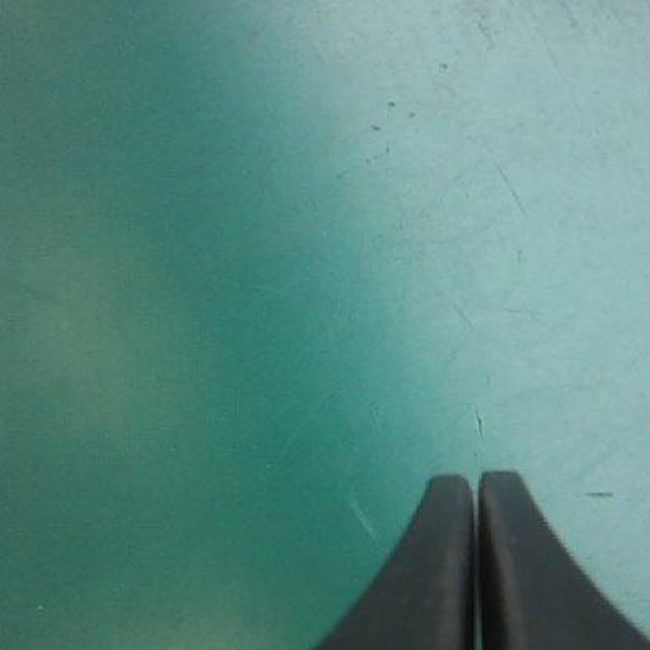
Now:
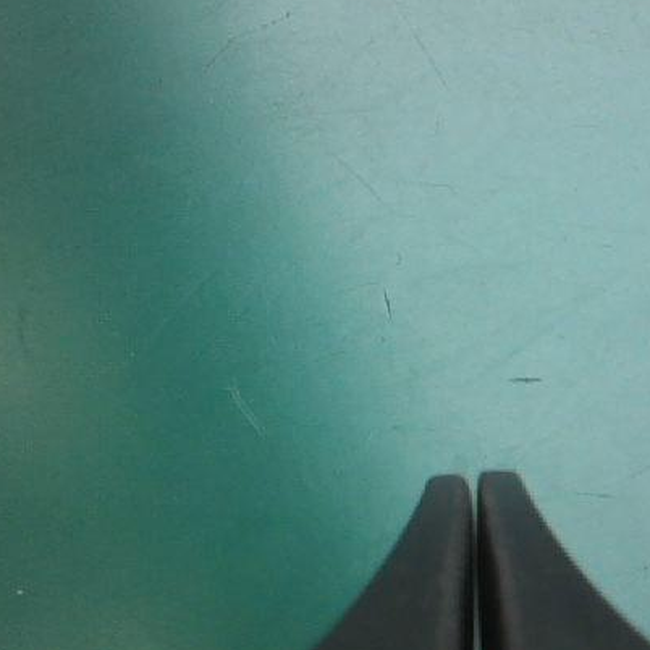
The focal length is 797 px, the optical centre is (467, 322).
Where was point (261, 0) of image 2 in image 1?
[363, 137]
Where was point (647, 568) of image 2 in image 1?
out of view
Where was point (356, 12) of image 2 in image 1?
[446, 146]
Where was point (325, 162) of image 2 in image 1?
[422, 290]
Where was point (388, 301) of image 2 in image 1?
[480, 420]
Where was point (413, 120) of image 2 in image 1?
[497, 249]
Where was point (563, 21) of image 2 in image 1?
[631, 152]
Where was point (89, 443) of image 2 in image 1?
[236, 544]
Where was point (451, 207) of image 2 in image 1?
[533, 332]
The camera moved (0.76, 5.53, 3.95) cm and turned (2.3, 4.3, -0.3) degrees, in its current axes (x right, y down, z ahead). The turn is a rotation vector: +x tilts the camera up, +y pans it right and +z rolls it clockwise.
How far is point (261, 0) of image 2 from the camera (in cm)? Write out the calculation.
In image 1: (363, 137)
Lens distortion: small
Corrected for the turn = (363, 137) rotated by (-2.3, -4.3, 0.3) degrees = (303, 168)
Parallax in y = 168 - 0 = 168 px
Pixels from centre = 168 - 322 = -154 px
Depth = (focal length * move down - pixels from centre * move ahead) / parallax = (797 * 5.53 - (-154) * 3.95) / 168 = (4407.41 - (-608.3)) / 168 = 5015.71 / 168 = 29.9 cm
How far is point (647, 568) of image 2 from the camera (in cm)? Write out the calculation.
In image 1: out of view, so can't triangulate
Depth by eye ~ 22.4 cm
